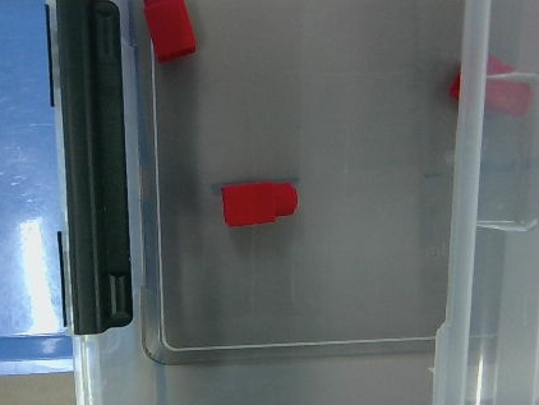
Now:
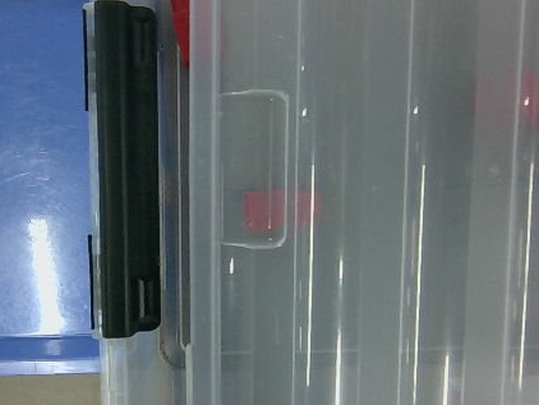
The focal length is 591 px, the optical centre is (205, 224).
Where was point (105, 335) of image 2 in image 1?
[76, 332]
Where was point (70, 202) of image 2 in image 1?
[48, 200]
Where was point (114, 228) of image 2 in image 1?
[82, 224]
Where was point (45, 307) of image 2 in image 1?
[26, 306]
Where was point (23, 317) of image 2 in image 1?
[4, 317]
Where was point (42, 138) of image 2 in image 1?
[18, 137]
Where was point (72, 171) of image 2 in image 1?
[49, 170]
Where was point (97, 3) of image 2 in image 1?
out of view
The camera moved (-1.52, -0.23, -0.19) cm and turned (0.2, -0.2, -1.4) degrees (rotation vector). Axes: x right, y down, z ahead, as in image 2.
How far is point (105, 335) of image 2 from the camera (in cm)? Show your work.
Same point in image 1: (76, 332)
Lens distortion: small
Without the rotation = (76, 332) rotated by (-0.2, 0.2, 1.4) degrees = (75, 331)
Disparity in x = 75 - 105 = -30 px
Pixels from centre = 75 - 205 = -130 px
Depth = (focal length · move right - pixels from centre · move ahead) / disparity = (591 · (-1.52) - (-130) · (-0.19)) / (-30) = (-898.32 - 24.7) / (-30) = -923.02 / (-30) = 30.8 cm
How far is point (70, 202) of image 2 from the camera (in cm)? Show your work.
Same point in image 1: (48, 200)
Lens distortion: small
Without the rotation = (48, 200) rotated by (-0.2, 0.2, 1.4) degrees = (51, 198)
Disparity in x = 51 - 70 = -19 px
Pixels from centre = 51 - 205 = -154 px
Depth = (focal length · move right - pixels from centre · move ahead) / disparity = (591 · (-1.52) - (-154) · (-0.19)) / (-19) = (-898.32 - 29.26) / (-19) = -927.58 / (-19) = 48.8 cm
